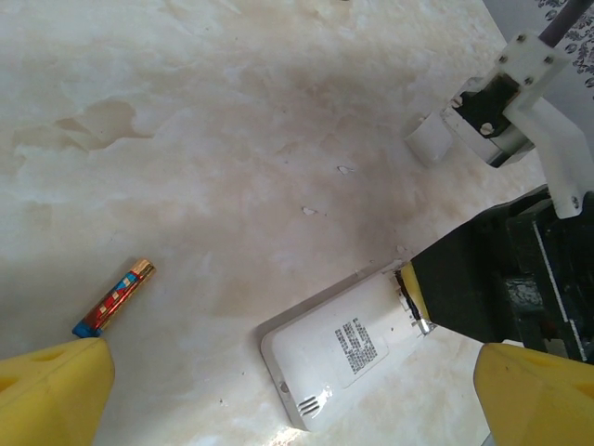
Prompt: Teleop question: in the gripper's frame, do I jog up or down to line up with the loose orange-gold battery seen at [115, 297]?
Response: down

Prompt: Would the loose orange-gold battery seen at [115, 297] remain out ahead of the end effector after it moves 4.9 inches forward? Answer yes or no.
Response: no

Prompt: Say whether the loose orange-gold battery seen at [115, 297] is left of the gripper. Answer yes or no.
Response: yes

